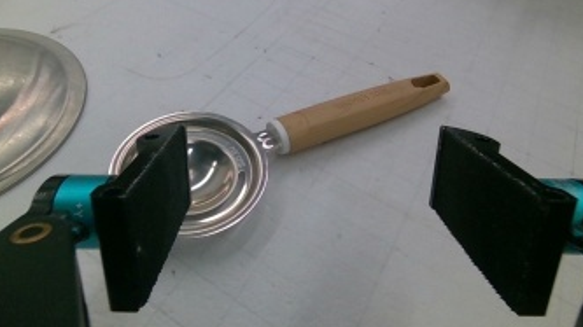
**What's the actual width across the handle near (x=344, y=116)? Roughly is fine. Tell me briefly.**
Close to 0.02 m.

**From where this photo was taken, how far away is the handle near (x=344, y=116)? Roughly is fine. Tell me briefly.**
Close to 0.20 m.

